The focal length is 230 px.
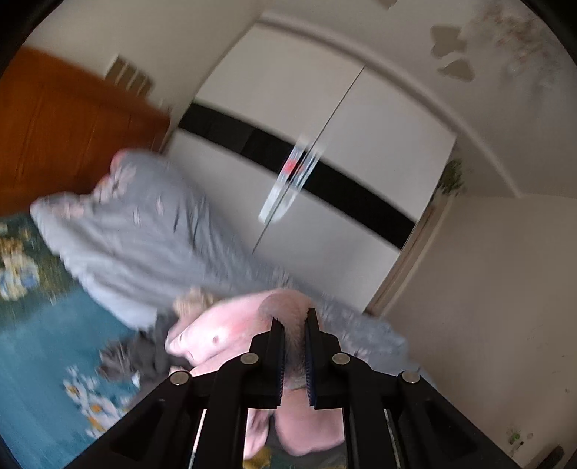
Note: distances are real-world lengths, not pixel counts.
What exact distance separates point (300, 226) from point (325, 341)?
1611mm

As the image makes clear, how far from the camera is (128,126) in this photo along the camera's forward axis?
3.052 ft

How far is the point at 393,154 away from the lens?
1579mm

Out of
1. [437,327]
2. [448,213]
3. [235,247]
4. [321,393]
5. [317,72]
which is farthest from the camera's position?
[448,213]

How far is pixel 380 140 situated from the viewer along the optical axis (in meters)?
1.565

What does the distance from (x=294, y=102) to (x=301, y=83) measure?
194mm

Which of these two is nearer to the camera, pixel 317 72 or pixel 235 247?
pixel 235 247

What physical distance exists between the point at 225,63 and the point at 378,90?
127.4 centimetres

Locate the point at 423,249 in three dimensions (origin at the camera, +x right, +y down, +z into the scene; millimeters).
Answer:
(2068, 197, 3043)

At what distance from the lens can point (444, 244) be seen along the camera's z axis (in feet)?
8.658

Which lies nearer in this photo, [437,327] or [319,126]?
[319,126]

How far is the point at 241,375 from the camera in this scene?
0.213ft

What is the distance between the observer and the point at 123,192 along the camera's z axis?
2.711 ft

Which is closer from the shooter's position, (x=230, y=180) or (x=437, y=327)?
(x=230, y=180)

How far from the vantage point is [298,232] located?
1701mm

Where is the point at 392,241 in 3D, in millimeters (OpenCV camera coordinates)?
(835, 46, 1695)

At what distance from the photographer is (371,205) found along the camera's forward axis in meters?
1.655

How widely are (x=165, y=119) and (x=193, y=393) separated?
1.672 meters

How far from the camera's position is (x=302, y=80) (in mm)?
1497

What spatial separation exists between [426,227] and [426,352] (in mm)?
1875

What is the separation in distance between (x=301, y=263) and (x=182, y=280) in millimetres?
1124

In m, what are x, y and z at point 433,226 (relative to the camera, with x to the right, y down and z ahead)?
(2.238, -0.168, 3.018)

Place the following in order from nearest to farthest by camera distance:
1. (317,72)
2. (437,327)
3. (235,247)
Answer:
(235,247) → (317,72) → (437,327)
